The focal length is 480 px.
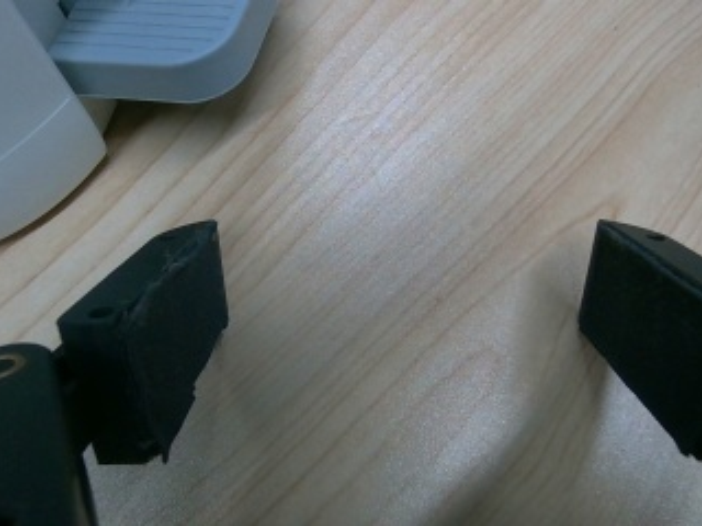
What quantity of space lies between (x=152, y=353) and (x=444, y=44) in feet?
0.38

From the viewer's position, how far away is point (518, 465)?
0.296 ft

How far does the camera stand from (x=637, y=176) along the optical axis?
0.381ft

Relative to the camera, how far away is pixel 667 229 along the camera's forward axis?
11.0 centimetres

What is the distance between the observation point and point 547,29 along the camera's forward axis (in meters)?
0.14

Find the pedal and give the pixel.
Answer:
[156,49]

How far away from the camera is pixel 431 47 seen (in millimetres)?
136

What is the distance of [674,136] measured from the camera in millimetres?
121

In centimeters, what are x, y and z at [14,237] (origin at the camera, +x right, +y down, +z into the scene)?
(-7.8, -0.6, 11.4)

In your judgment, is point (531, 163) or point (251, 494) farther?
point (531, 163)

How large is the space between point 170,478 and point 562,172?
112mm

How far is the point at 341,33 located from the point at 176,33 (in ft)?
0.19

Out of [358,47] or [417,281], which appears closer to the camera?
[417,281]

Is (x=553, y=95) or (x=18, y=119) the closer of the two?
(x=18, y=119)

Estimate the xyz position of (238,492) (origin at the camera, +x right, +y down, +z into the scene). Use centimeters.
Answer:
(-2.1, 4.3, 9.0)

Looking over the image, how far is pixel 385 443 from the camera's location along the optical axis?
0.09 meters

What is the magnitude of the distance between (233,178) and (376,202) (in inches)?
1.41

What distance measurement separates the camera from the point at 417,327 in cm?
10.2
